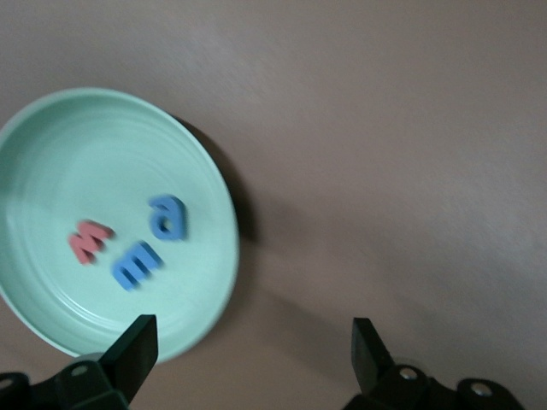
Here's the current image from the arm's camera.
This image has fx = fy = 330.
> How far forward, along the gripper's axis, is the pale mint-green plastic plate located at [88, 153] from the tips of the jaws in meters? No need to be exact. Just the number.
0.09
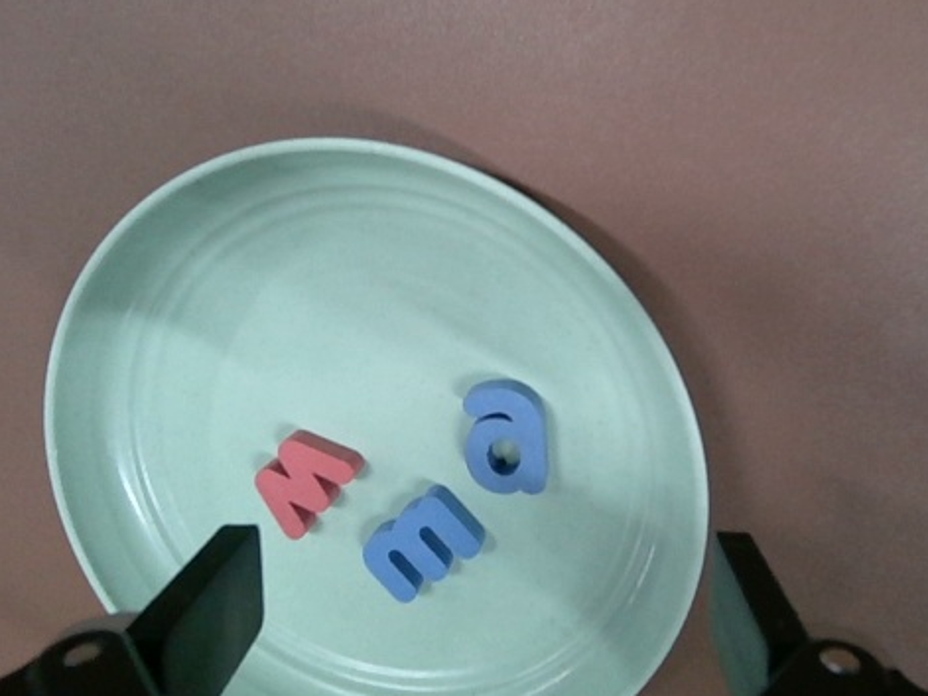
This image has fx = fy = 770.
> How far forward, along the gripper's axis, is the pale mint-green plastic plate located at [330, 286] from the tips of the jaws in meters? No need to be exact. Just the number.
0.07
